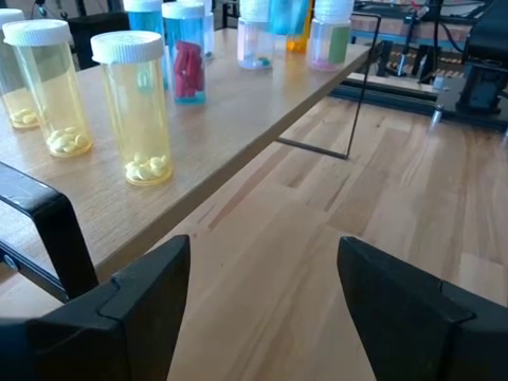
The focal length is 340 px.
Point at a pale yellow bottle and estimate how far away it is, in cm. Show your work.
Location: (38, 37)
Endpoints: (34, 20), (61, 156)
Size in pixels = sqrt((61 - 34)^2 + (156 - 20)^2) = 139 px
Real size ≈ 6.4 cm
Distance = focal length * real size / size in pixels = 340 * 6.4 / 139 = 15.7 cm
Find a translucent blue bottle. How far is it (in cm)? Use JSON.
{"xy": [181, 33], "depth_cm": 22.0}
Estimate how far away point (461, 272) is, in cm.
30.9
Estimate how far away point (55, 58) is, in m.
0.156
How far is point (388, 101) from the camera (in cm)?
63.0
